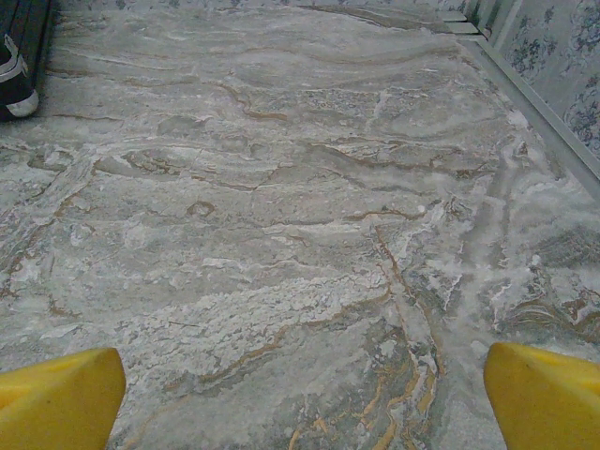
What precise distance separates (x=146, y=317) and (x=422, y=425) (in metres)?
0.123

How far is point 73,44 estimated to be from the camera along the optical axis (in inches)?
12.12

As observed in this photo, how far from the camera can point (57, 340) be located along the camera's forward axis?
0.508 feet

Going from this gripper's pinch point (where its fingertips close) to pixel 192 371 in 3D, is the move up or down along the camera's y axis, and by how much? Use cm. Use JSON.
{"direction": "down", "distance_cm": 2.5}

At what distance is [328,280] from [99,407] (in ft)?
0.369

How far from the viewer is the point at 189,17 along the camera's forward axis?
347 mm

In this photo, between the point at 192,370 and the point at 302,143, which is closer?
the point at 192,370

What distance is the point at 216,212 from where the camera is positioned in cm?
20.2

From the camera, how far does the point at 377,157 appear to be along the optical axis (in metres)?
0.234

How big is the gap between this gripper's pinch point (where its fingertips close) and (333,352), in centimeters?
6.7

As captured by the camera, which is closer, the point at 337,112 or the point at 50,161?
the point at 50,161

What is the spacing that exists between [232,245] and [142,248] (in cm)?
4.5

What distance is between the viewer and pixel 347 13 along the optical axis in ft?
1.196

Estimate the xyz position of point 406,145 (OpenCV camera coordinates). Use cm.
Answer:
(7.0, -5.3, 24.2)

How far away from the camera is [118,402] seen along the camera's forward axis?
0.092 metres

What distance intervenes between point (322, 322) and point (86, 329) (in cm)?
10.4

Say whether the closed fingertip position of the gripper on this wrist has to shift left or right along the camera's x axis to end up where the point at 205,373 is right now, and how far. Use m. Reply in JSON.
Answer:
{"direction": "left", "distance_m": 0.040}

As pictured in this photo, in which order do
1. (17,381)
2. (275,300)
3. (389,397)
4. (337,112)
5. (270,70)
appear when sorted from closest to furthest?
1. (17,381)
2. (389,397)
3. (275,300)
4. (337,112)
5. (270,70)

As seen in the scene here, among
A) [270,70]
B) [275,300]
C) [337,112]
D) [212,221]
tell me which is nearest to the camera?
[275,300]

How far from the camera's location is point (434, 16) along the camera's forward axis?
369 mm

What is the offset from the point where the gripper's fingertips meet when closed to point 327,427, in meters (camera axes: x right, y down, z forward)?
(0.009, 0.042, 0.045)

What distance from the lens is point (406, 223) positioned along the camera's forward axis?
0.201m

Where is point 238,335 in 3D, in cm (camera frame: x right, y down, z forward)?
(-2.7, 4.8, 15.9)

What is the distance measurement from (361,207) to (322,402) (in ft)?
0.345

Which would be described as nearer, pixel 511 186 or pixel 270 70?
pixel 511 186

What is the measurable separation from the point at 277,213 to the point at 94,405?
0.440 ft

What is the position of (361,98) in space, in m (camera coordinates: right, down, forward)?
(0.045, -0.095, 0.273)
